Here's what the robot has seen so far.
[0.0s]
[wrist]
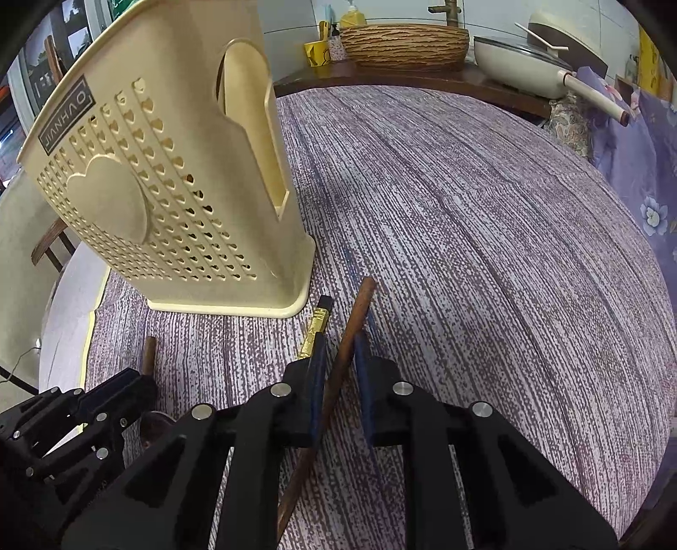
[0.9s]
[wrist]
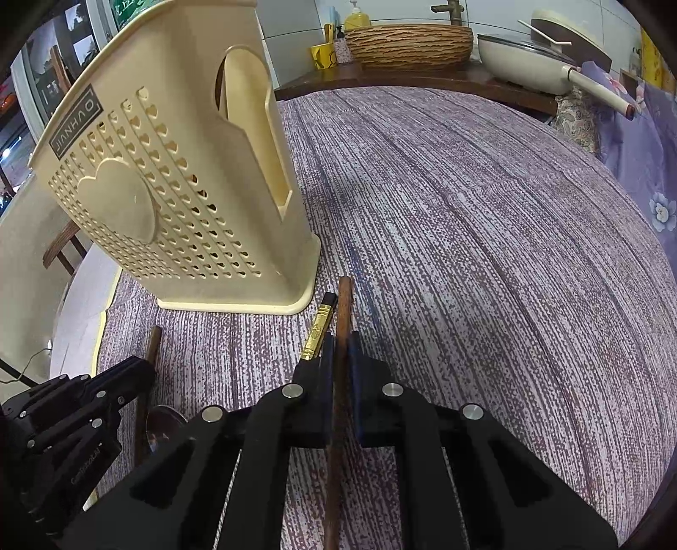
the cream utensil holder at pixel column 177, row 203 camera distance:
0.084 m
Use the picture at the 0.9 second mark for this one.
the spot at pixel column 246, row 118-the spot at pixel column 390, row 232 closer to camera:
the spot at pixel column 246, row 118
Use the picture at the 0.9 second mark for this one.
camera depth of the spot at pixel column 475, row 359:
0.111 m
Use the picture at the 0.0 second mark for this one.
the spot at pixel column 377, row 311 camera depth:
0.139 m
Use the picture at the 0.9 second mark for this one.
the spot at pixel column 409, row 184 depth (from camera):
0.200 m
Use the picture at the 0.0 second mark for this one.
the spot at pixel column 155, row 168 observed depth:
0.064 m
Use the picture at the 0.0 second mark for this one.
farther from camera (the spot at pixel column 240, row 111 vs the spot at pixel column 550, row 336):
the spot at pixel column 550, row 336
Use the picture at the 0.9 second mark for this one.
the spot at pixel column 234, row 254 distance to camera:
0.110 m
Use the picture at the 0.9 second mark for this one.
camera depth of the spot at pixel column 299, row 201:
0.143 m
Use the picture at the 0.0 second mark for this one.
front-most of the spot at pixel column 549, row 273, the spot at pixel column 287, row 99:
the spot at pixel column 549, row 273
